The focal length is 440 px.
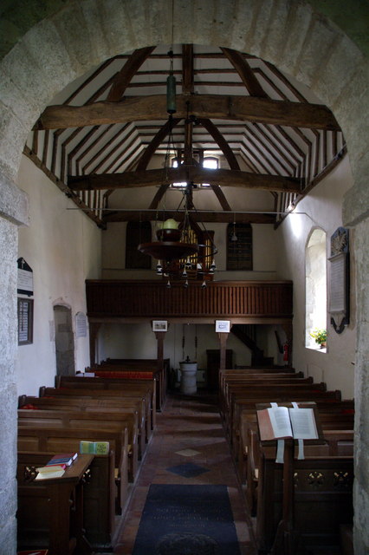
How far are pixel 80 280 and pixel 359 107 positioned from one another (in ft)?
32.2

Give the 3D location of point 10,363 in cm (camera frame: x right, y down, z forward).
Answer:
(-104, 52, 262)

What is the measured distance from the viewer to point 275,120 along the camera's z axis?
7246 mm

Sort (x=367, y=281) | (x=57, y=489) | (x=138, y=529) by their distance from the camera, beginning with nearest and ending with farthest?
(x=367, y=281), (x=57, y=489), (x=138, y=529)

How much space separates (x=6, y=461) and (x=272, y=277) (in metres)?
12.6

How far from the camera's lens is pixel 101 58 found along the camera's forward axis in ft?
9.59

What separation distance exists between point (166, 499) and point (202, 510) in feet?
1.77

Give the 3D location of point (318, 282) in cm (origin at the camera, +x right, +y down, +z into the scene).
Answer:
(313, 11, 1022)

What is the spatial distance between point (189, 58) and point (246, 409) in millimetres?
6467

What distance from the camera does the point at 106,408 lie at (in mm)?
6594

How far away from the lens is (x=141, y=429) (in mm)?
6879

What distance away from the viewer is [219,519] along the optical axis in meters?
4.86

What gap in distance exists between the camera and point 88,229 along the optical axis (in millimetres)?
12781

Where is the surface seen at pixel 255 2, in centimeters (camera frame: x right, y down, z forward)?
(42, -162, 257)

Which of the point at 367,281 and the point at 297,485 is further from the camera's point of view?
the point at 297,485

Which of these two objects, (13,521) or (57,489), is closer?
(13,521)

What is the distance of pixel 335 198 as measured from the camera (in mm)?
8094

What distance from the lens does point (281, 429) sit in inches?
140

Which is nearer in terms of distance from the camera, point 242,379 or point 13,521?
point 13,521

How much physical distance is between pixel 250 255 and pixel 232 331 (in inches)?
104

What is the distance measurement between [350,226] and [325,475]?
97.1 inches

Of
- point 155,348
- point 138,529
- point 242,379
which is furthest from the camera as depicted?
point 155,348

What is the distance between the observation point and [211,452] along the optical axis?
753cm
